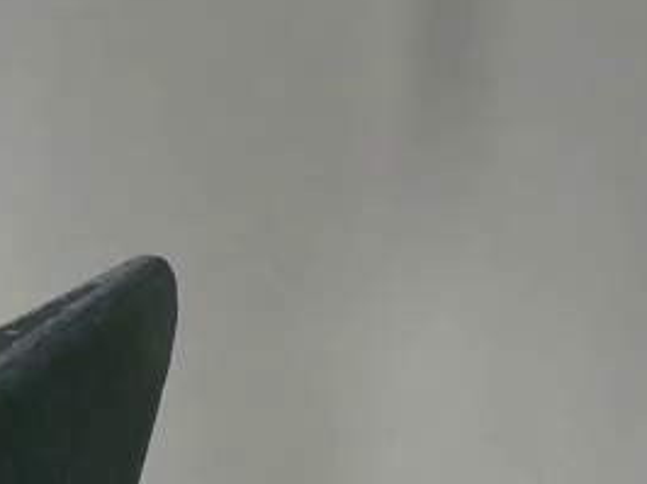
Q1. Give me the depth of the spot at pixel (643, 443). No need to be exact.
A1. Around 13 in.

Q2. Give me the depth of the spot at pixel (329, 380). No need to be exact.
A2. Around 13 in.

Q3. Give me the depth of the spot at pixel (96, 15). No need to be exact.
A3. Around 13 in.

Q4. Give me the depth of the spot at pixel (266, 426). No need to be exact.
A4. Around 14 in.

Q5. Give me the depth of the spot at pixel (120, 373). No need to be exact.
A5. Around 5 in.

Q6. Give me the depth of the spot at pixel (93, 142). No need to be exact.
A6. Around 14 in.

